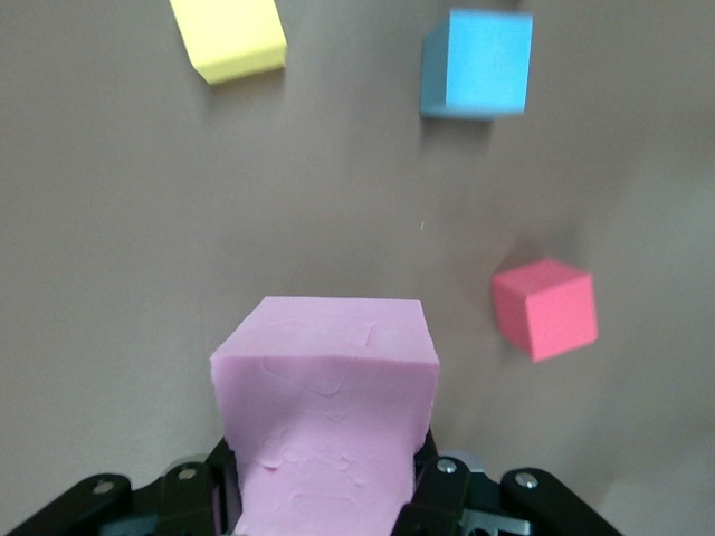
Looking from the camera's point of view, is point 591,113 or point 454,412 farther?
point 454,412

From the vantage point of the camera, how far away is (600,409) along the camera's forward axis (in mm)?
459

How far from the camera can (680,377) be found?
0.468 metres

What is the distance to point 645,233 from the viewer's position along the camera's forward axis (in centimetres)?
41.8

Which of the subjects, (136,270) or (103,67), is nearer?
(103,67)

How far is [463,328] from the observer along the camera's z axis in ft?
1.338

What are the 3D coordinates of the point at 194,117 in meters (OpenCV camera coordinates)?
(-0.125, -0.115, 0.325)

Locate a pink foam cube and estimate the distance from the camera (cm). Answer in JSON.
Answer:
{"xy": [324, 367], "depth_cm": 11.2}

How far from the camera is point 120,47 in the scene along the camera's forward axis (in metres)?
0.306

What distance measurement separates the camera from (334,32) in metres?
0.329

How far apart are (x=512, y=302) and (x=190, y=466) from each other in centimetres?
31.1

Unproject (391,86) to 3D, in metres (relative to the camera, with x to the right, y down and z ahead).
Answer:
(0.025, -0.147, 0.345)

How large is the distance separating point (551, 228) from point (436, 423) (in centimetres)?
21.8

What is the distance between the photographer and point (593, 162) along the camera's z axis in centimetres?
39.0

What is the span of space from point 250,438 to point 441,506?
0.056 meters

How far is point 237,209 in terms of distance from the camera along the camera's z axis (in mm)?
346

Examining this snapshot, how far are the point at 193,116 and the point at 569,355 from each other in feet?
1.341

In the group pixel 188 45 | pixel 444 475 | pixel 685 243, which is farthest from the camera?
pixel 685 243
